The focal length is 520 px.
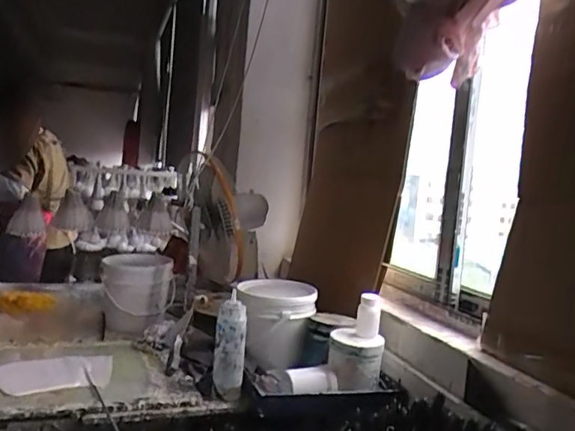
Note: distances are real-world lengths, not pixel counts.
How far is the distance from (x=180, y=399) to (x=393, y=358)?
0.480 m

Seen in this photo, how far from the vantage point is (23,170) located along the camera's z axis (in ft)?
8.140

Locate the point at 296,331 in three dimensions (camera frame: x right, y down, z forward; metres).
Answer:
(0.021, 0.278, 1.255)

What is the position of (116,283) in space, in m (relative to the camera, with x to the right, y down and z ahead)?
(-0.495, 0.198, 1.511)

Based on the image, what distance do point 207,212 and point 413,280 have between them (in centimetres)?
69.3

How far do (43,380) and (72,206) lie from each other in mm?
465

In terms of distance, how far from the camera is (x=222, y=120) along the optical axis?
272.7cm

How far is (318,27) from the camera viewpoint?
243.0 centimetres

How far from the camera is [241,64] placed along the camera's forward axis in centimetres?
236.9

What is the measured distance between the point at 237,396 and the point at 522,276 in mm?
627

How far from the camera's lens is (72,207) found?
54.44 inches

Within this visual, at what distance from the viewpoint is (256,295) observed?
1.274 meters

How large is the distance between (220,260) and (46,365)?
2.278 ft

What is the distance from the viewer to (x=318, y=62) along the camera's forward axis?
2260mm

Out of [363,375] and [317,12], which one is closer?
[363,375]

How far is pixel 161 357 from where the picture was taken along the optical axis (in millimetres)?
1318

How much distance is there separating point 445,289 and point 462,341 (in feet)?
0.574

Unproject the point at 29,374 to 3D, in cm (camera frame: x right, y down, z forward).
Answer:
(-56.2, 34.6, 113.6)

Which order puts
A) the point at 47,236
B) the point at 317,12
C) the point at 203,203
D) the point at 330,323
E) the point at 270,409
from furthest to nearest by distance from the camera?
1. the point at 47,236
2. the point at 317,12
3. the point at 203,203
4. the point at 330,323
5. the point at 270,409

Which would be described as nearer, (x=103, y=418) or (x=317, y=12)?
(x=103, y=418)

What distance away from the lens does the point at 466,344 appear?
1024 mm

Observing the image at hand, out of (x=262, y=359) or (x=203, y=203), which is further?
(x=203, y=203)

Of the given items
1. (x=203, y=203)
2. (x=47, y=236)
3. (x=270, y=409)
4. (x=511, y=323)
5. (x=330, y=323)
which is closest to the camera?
(x=511, y=323)
